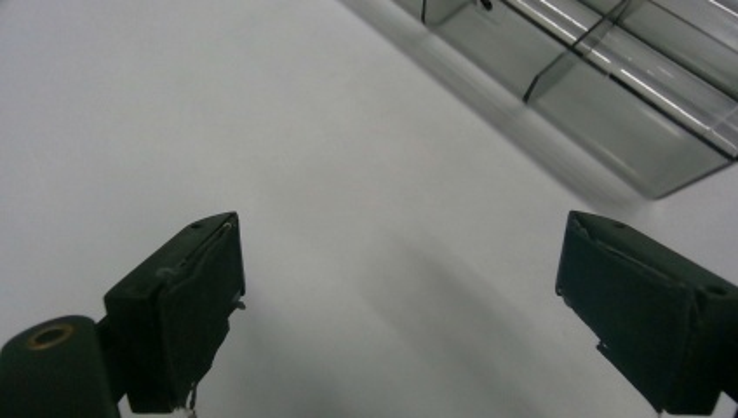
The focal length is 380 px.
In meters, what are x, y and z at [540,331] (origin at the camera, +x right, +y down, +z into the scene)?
(0.063, 0.045, 0.139)

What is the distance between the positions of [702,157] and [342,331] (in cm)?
16.5

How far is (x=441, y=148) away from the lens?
0.164 m

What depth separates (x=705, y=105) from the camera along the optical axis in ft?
0.540

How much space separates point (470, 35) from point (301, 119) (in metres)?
0.092

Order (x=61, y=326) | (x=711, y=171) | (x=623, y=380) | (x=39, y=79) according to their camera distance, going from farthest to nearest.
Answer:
(x=39, y=79), (x=711, y=171), (x=623, y=380), (x=61, y=326)

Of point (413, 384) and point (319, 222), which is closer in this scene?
point (413, 384)

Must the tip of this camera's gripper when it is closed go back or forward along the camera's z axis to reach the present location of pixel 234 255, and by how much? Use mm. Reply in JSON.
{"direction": "back", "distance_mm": 26}

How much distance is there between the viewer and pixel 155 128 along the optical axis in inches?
6.83

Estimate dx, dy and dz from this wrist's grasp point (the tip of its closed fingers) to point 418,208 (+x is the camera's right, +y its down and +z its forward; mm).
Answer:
(12, -7, 44)

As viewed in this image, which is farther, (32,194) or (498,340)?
(32,194)

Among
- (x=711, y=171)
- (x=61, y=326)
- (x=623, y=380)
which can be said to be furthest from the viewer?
(x=711, y=171)

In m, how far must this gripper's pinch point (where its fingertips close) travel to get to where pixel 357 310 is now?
0.047

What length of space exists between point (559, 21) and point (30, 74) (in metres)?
0.263

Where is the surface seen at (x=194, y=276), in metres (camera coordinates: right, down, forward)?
(-0.032, 0.012, 0.070)

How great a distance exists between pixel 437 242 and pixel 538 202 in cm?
4.5

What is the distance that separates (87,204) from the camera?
0.162m

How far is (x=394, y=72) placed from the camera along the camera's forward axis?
179 mm

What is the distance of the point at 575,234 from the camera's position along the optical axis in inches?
3.31

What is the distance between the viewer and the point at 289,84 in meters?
0.179

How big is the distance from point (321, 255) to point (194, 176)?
0.220 feet

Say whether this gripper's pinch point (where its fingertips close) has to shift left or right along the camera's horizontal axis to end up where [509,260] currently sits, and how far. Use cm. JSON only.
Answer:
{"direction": "right", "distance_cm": 4.6}

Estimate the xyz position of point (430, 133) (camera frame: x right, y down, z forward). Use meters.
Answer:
(0.028, -0.033, 0.167)

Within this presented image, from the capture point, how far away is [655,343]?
6.6 centimetres

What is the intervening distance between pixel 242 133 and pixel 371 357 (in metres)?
0.111

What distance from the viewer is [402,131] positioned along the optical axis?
0.168 m

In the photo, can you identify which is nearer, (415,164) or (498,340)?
(498,340)
